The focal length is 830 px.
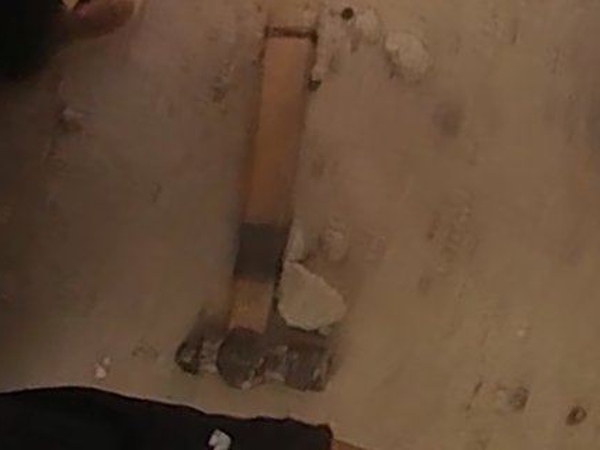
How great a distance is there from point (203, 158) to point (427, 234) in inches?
7.33

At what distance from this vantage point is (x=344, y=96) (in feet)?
2.22

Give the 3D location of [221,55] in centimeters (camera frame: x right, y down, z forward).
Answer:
(-6.4, -13.8, 68.0)

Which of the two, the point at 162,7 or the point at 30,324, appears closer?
the point at 30,324

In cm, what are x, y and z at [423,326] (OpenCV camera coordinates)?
(9.4, 7.7, 63.6)

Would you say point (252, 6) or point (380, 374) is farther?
point (252, 6)

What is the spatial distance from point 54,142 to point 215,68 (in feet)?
0.47

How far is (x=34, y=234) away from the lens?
0.64 meters

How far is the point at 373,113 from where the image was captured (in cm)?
67.5

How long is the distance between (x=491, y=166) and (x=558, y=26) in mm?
129

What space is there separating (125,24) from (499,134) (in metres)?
0.32

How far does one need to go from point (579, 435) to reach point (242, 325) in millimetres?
258

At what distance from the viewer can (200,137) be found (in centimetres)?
66.0

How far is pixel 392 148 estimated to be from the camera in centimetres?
67.0

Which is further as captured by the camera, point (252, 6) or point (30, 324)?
point (252, 6)

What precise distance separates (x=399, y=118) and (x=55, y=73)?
280 millimetres

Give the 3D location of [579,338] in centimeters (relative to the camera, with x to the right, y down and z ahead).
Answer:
(21.1, 8.5, 63.4)

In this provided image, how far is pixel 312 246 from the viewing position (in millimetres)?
640

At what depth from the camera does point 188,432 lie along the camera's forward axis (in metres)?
0.36

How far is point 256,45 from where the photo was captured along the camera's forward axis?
683mm

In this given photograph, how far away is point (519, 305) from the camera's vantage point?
64.3 cm
